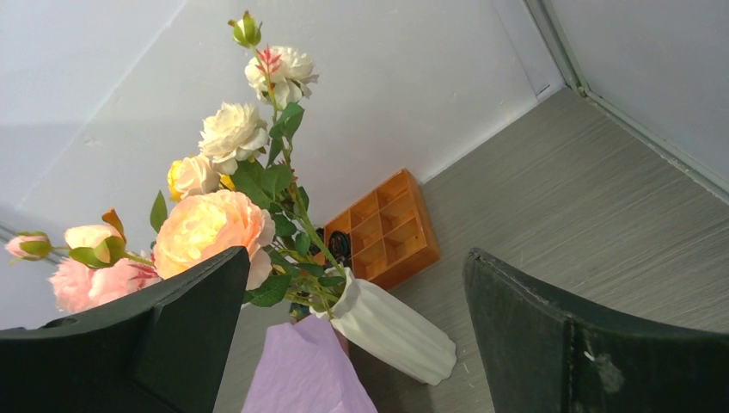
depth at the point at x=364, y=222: 33 inches.
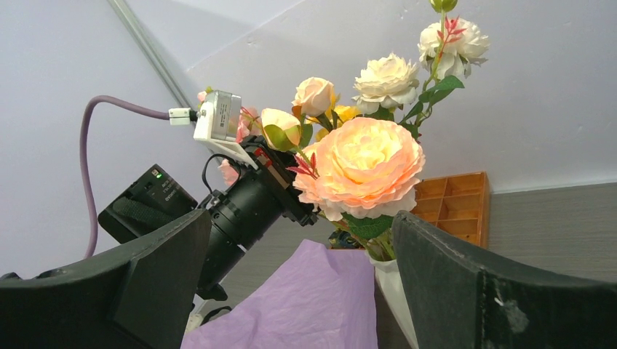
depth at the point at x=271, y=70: 34 inches.
